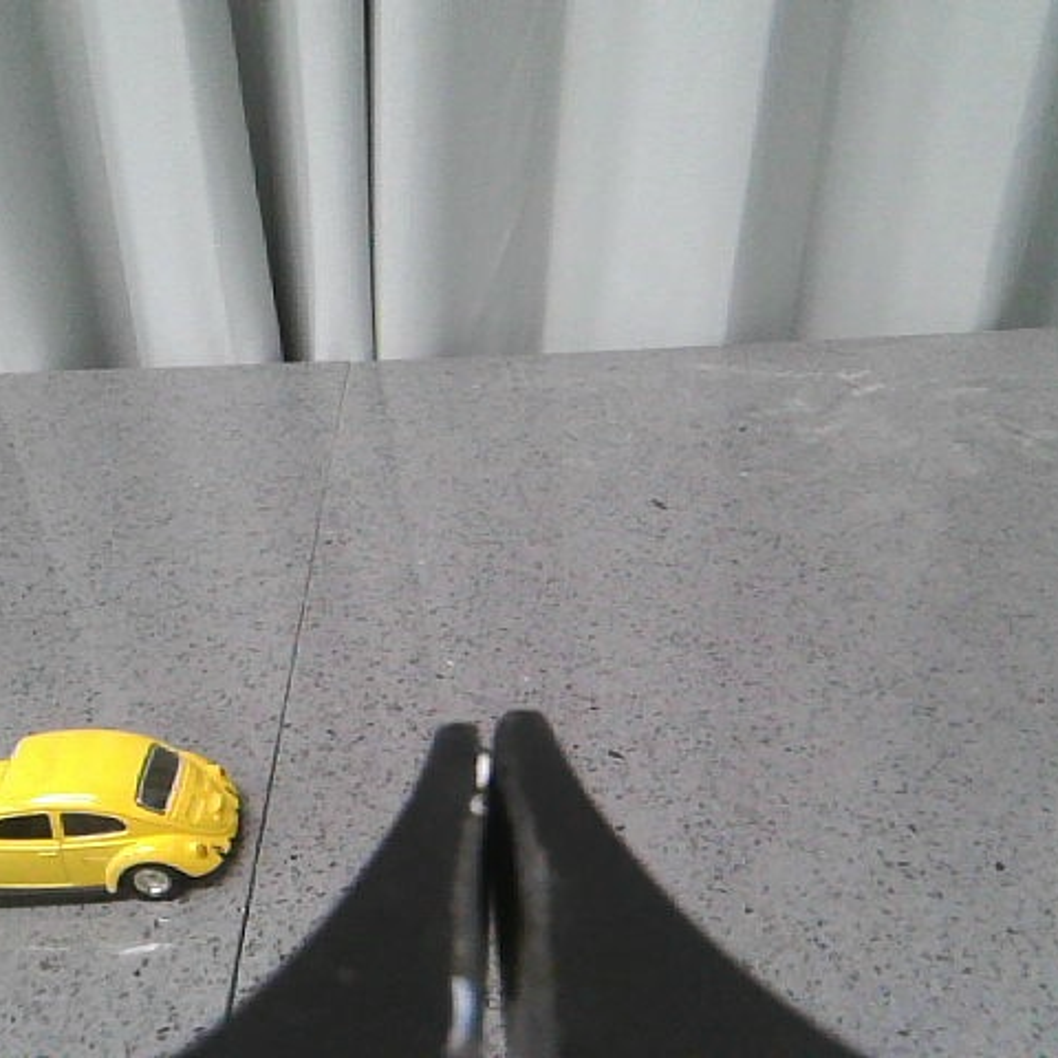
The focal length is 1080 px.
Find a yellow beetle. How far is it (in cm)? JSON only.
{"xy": [89, 810], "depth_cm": 33.3}
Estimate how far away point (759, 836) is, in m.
0.359
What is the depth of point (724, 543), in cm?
50.7
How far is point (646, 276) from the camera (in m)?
0.693
